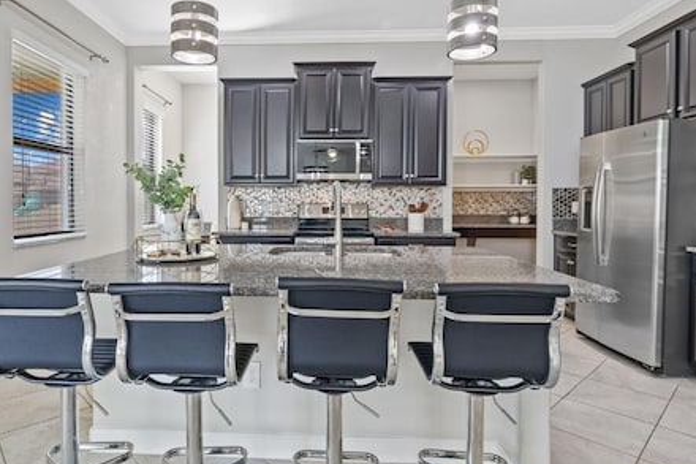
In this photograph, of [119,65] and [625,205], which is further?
[119,65]

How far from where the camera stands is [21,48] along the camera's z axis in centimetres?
322

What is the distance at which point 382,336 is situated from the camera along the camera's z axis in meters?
1.42

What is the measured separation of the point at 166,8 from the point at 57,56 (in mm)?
1137

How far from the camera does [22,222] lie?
333cm

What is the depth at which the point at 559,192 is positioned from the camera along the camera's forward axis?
16.7ft

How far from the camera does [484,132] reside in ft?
21.8

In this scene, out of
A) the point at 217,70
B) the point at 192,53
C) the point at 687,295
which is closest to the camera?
the point at 192,53

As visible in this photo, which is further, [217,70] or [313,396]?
[217,70]

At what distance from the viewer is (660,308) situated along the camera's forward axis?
350 cm

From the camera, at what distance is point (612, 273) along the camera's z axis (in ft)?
12.6

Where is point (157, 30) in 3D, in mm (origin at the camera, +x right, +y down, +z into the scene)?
(-2097, -2204, 4760)

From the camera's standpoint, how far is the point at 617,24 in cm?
489

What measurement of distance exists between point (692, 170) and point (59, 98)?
4.94 meters

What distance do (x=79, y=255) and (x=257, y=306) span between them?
2865 millimetres

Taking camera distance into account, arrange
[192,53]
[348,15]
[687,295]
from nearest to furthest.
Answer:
[192,53] < [687,295] < [348,15]

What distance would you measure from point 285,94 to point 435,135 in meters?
1.60

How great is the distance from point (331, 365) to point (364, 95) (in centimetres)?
372

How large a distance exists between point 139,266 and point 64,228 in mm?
2555

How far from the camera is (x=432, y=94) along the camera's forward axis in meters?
4.77

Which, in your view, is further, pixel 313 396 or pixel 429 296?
pixel 313 396

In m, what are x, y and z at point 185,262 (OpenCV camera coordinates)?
(-0.77, 0.14, 2.10)

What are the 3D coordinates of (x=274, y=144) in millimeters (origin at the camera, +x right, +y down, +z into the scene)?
(-781, -910, 4700)
